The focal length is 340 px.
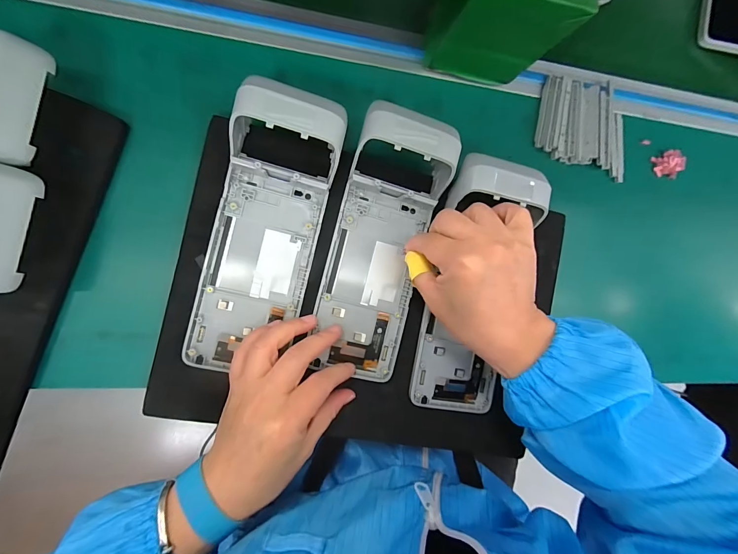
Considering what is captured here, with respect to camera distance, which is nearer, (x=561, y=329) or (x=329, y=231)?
(x=561, y=329)

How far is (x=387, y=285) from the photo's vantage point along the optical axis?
305mm

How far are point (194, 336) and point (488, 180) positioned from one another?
26.6cm

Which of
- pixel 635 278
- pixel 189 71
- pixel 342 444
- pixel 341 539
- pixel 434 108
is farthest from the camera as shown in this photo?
pixel 635 278

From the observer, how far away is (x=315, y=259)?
289 millimetres

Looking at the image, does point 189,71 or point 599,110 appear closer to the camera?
point 189,71

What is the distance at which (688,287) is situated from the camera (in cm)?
65.8

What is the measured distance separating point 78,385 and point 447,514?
0.990 ft

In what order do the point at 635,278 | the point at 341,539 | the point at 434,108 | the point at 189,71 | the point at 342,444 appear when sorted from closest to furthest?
the point at 341,539, the point at 189,71, the point at 434,108, the point at 342,444, the point at 635,278

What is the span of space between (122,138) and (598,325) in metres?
0.39

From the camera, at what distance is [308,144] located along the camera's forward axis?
0.991 feet

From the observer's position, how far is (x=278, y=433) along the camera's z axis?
8.97 inches

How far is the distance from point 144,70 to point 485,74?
0.984 feet

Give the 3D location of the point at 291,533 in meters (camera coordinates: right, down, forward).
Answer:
(-0.051, 0.167, 0.223)

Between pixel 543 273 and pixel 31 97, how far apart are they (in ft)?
1.41

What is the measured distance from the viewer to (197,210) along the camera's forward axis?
0.924ft

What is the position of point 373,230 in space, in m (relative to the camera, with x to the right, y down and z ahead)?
(0.004, -0.040, 0.299)

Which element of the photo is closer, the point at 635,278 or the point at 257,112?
the point at 257,112

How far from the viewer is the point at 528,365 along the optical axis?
9.21 inches

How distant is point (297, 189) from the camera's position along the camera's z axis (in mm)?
288

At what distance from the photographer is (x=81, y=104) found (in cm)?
24.8

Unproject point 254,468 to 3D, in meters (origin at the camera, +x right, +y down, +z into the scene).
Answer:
(-0.076, 0.127, 0.227)

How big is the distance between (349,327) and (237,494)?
141mm
